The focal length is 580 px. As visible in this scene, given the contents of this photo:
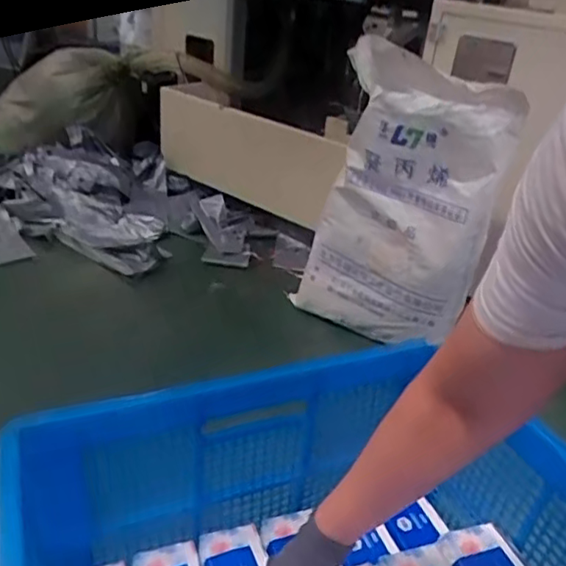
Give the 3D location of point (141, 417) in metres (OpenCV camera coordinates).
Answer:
(-0.156, 0.148, 0.638)

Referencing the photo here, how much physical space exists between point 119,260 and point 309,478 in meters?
1.250

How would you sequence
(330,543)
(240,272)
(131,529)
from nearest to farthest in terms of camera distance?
1. (330,543)
2. (131,529)
3. (240,272)

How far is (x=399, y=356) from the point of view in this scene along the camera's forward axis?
76.4cm

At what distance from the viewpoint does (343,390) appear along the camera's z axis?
750mm

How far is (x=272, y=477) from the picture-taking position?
0.782 metres

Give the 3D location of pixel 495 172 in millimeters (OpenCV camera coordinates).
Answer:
(475, -248, 1299)

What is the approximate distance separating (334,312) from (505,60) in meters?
0.794

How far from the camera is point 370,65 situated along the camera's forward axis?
134.8 cm

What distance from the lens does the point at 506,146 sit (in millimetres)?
1275

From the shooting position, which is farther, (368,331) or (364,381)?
(368,331)

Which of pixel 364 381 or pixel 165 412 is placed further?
pixel 364 381

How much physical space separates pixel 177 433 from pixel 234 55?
189.8cm

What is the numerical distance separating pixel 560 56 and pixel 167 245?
1.271 m

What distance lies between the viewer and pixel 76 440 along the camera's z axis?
2.032ft

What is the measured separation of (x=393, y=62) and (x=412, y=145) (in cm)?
21.8

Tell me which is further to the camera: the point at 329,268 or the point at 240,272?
the point at 240,272

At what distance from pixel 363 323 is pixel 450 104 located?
0.686 m

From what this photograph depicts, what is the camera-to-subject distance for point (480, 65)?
1.401 m

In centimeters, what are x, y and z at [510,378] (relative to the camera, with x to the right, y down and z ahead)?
(16.4, 6.9, 41.9)

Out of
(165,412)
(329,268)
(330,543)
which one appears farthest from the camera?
(329,268)

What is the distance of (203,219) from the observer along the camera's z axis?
6.673ft

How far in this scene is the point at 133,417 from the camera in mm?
633
